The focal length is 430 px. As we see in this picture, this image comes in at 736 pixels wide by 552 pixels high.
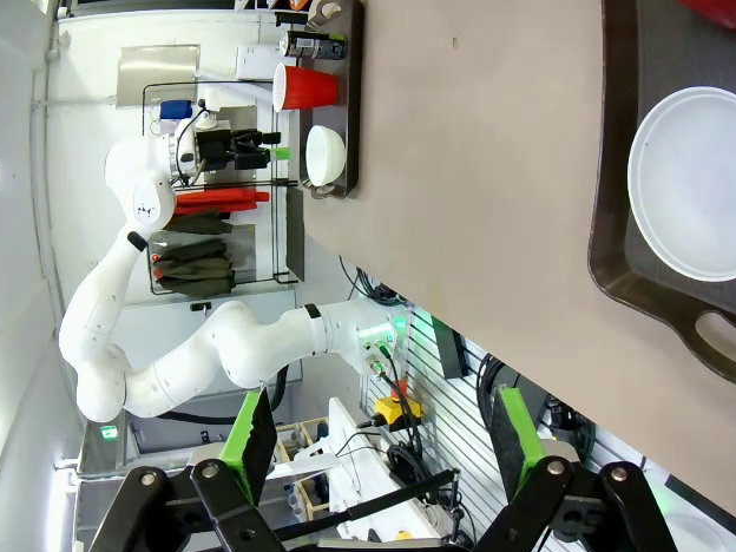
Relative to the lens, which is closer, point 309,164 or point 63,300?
point 309,164

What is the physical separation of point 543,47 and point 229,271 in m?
3.904

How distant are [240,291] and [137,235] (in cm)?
348.5

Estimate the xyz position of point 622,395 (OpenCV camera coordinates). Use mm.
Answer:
(218, 102, 312)

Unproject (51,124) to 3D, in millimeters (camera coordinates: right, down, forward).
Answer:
(-2750, -1327, 2820)

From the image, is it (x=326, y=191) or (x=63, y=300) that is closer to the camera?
(x=326, y=191)

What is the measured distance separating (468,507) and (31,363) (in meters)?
3.473

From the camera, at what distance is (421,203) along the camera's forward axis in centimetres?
57.3

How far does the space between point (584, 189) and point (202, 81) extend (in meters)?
3.726

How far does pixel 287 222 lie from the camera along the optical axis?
13.506 feet

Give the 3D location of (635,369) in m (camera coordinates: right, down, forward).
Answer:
(0.221, 0.077, 0.300)

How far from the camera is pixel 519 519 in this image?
0.242ft

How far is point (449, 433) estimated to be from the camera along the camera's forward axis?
32.00 inches

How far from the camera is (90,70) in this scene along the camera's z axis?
281.9 centimetres

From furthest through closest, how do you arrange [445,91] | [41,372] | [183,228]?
[183,228]
[41,372]
[445,91]

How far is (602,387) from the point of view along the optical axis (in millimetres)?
333

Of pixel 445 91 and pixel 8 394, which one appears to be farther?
pixel 8 394

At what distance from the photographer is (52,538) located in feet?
7.089

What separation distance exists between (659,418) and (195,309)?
4158mm

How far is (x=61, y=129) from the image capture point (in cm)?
287.8

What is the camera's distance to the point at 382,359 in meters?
0.946

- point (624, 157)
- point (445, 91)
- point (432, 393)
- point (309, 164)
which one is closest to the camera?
point (624, 157)

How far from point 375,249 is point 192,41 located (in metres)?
3.467
